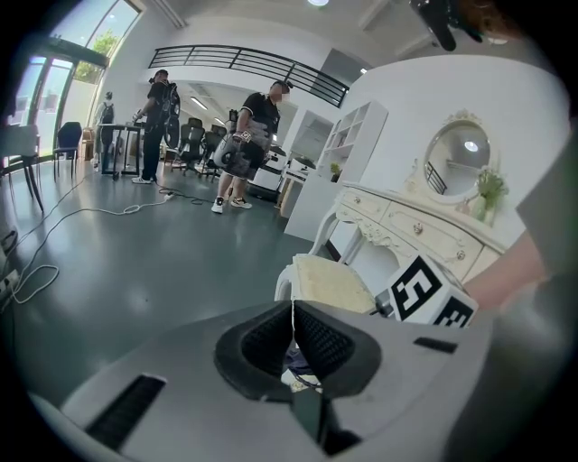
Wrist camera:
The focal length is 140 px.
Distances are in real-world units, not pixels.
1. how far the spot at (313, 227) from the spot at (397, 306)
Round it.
61 inches
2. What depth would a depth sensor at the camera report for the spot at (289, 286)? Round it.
20 inches
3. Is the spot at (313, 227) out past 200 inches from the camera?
no
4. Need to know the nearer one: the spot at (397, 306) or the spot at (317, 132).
the spot at (397, 306)
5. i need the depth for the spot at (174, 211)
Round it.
42 inches
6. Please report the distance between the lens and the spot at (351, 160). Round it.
52 inches
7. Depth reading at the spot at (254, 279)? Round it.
32 inches
